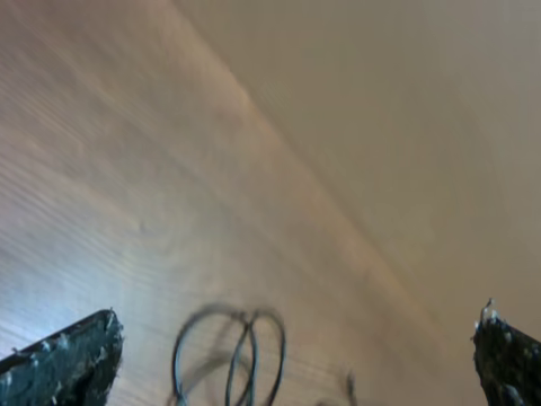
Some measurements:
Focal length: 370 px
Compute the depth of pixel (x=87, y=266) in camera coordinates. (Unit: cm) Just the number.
33.6
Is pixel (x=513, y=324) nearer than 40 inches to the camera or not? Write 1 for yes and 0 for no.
1
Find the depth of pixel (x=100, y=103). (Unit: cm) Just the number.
37.4
